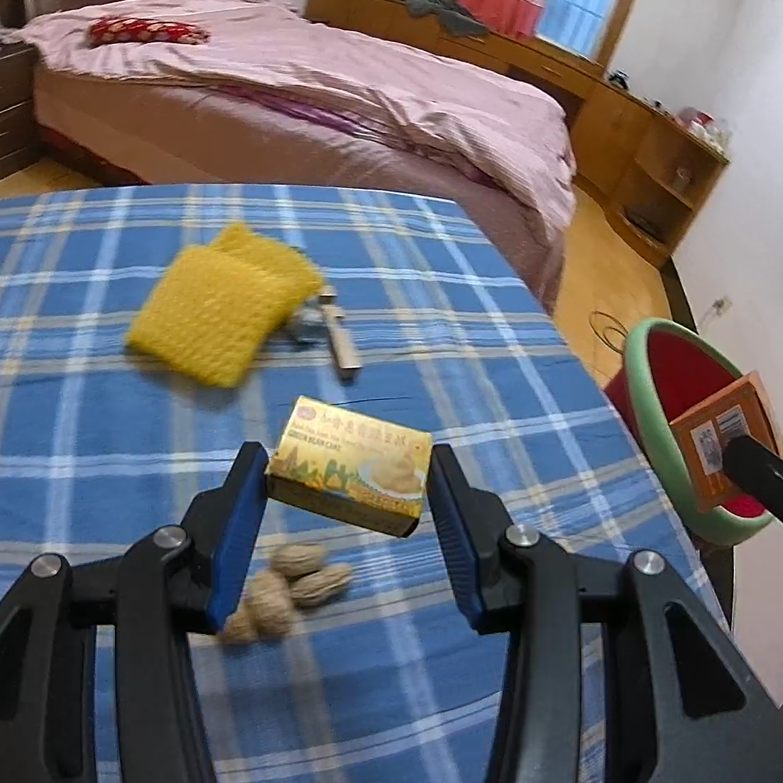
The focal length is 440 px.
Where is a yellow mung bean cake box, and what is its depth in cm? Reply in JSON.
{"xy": [351, 475], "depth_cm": 10.6}
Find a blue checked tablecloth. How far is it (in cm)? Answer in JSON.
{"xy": [2, 413], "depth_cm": 18.4}
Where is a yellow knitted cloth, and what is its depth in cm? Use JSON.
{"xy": [223, 314], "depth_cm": 23.9}
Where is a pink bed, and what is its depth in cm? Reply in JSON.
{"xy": [322, 101], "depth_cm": 88.2}
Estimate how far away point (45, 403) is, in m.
0.198
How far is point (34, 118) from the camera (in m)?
1.212
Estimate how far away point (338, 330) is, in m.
0.275
